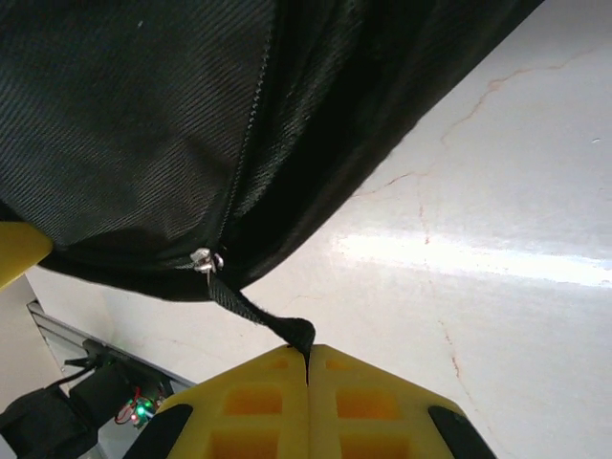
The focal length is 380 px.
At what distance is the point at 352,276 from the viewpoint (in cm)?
22.2

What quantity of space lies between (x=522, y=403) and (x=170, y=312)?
0.996ft

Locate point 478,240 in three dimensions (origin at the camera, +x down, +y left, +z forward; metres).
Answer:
(0.005, -0.080, 0.172)

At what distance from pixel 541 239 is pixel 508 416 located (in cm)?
10.7

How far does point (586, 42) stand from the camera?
12.5cm

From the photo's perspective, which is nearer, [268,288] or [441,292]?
[441,292]

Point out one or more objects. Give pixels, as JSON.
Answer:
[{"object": "metal zipper slider", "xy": [203, 259]}, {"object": "black pull strap", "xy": [251, 308]}]

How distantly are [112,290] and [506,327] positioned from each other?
40.7 cm

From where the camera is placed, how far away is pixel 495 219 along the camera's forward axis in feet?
0.54

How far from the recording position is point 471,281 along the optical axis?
0.18 meters

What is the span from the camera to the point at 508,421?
20.2 centimetres

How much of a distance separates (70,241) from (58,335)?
0.61 metres

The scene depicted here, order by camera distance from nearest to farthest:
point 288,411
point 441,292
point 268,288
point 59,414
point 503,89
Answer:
point 288,411, point 503,89, point 441,292, point 268,288, point 59,414

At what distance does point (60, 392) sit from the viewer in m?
0.45

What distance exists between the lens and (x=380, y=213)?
194 mm

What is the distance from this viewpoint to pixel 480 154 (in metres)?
0.16

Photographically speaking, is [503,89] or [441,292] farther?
[441,292]

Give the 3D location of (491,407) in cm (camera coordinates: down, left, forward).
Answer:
(9.8, -10.3, 20.4)
